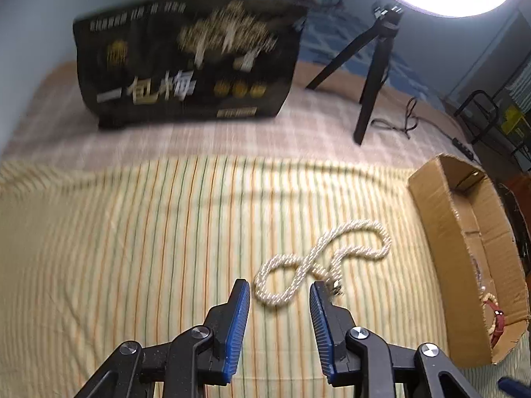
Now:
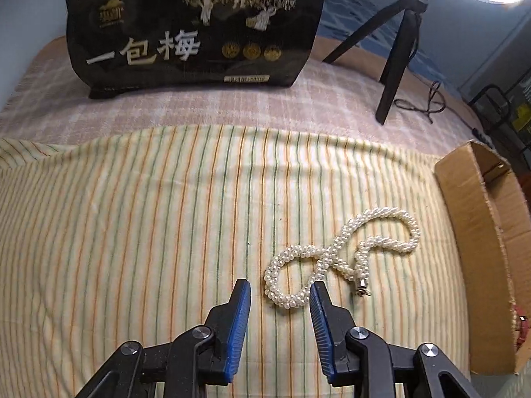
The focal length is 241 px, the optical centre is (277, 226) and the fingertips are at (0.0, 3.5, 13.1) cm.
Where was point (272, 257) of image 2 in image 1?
[260, 265]
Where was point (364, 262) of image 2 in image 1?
[339, 267]
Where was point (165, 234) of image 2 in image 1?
[174, 249]
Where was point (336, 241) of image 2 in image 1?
[313, 250]
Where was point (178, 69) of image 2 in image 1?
[177, 105]
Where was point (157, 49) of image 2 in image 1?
[159, 89]
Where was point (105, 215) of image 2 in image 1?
[123, 234]
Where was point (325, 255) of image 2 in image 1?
[304, 262]
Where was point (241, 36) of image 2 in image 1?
[230, 76]
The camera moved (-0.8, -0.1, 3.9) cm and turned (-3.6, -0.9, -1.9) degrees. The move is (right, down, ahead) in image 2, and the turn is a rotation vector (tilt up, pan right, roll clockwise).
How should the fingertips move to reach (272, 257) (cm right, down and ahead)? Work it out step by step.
Same point in image 1: (260, 265)
Lens distortion: small
Without the rotation = (260, 265) rotated by (3.6, 0.9, 1.9) degrees = (263, 249)
Parallax in x = 263 − 272 = -9 px, too small to triangulate
Depth ≈ 16.0 cm
Right of the camera = (x − centre x) × depth / focal length = (272 − 277) × 16.0 / 241 = -0.3 cm
Down from the camera = (y − centre y) × depth / focal length = (257 − 226) × 16.0 / 241 = 2.1 cm
From the fingertips = (right, down, depth) − fingertips = (-0.3, 2.1, 16.0) − (0.0, 3.5, 13.1) = (-0.3, -1.4, 2.9) cm
Between the fingers? no
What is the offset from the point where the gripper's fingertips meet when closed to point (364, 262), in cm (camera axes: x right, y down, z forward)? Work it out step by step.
Same point in image 1: (339, 267)
Lens distortion: too large to triangulate
Depth ≈ 16.5 cm
Right of the camera ≈ 6.3 cm
Down from the camera ≈ 2.6 cm
From the fingertips = (right, down, depth) − fingertips = (6.3, 2.6, 16.5) − (0.0, 3.5, 13.1) = (6.3, -0.9, 3.4) cm
Between the fingers? no
